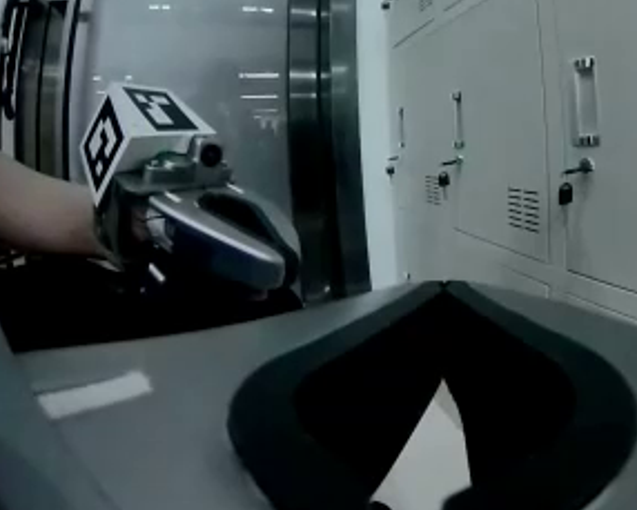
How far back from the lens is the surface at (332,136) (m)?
0.917 meters
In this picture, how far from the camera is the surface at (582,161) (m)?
0.298 meters
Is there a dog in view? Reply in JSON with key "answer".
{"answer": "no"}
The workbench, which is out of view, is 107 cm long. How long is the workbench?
107 cm
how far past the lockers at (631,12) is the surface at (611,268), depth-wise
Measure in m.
0.122 meters
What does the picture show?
A person's arm is next to a gripper device with a black-and-white marker cube on it, with pale metal cabinets on the right and dark gripper jaws in the foreground.
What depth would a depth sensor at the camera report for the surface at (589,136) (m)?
0.280 meters
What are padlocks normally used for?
Keeping things locked
